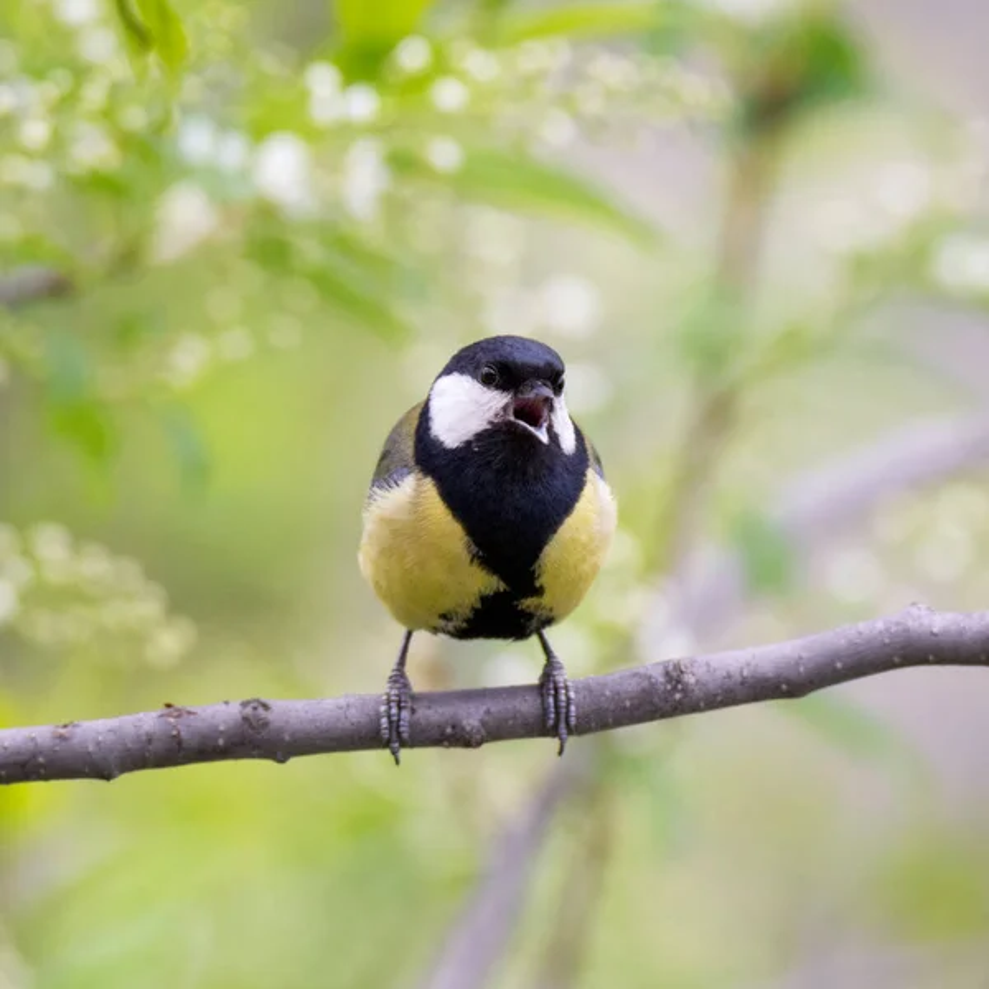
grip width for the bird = 56 mm
